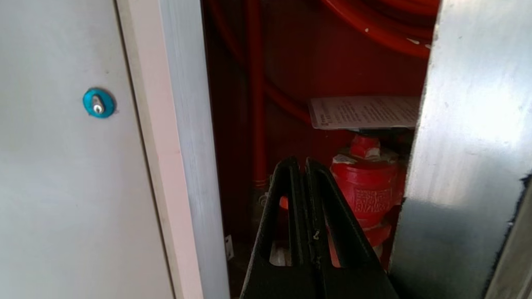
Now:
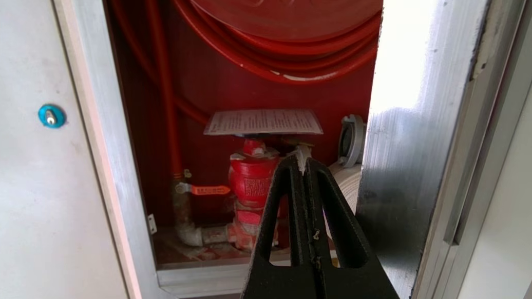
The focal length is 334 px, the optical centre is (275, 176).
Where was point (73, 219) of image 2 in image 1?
[120, 228]
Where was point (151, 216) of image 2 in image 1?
[228, 237]
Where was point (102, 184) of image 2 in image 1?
[156, 187]
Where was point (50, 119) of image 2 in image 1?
[97, 107]
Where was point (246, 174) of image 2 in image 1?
[356, 183]
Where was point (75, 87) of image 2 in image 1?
[128, 66]
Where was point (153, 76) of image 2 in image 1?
[236, 48]
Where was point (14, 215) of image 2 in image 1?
[53, 221]
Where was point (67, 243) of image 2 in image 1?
[112, 256]
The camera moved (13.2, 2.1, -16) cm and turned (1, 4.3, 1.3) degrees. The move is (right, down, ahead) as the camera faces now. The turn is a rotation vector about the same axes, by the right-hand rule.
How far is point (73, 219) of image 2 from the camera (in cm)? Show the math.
Same point in image 1: (120, 228)
Lens distortion: small
Without the rotation = (120, 228) rotated by (-1, -4.3, -1.3) degrees = (89, 240)
Disparity in y = 240 - 219 = 21 px
Pixels from centre = 240 - 176 = 64 px
Depth = (focal length * move down - pixels from centre * move ahead) / disparity = (334 * 2.1 - 64 * (-16)) / 21 = (701.4 - (-1024)) / 21 = 1725.4 / 21 = 82.2 cm
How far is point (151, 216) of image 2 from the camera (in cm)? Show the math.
Same point in image 1: (228, 237)
Lens distortion: small
Without the rotation = (228, 237) rotated by (-1, -4.3, -1.3) degrees = (203, 245)
Disparity in x = 203 - 151 = 52 px
Pixels from centre = 203 - 275 = -72 px
Depth = (focal length * move right - pixels from centre * move ahead) / disparity = (334 * 13.2 - (-72) * (-16)) / 52 = (4408.8 - 1152) / 52 = 3256.8 / 52 = 62.6 cm
